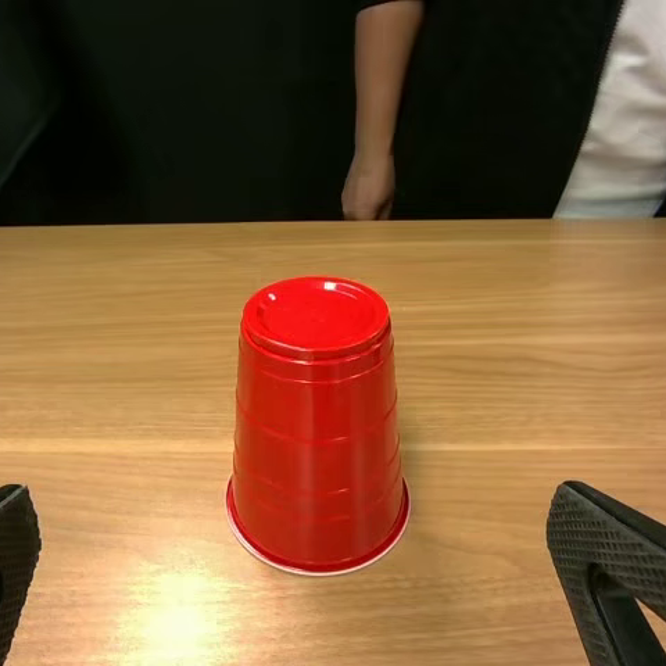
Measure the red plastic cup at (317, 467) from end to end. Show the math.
Actual size: about 13.7 cm
Edge pixels: (317, 278), (317, 575)
Size in the image = 575 - 278 = 297 px
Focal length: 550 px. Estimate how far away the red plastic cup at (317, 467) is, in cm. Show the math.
Depth = focal length * actual size / size in the image = 550 * 13.7 / 297 = 25.4 cm
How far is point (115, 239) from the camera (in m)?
0.59
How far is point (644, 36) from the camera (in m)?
0.55
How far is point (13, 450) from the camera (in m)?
0.33
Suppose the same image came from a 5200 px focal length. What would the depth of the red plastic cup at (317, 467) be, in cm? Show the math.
Depth = focal length * actual size / size in the image = 5200 * 13.7 / 297 = 239.9 cm
